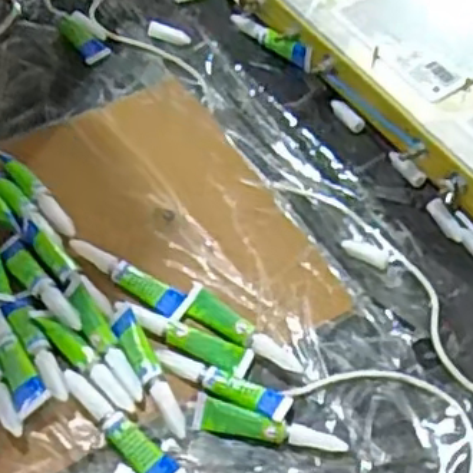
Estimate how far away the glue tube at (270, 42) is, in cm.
63.6
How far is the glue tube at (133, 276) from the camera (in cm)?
49.6
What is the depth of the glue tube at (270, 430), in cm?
45.0
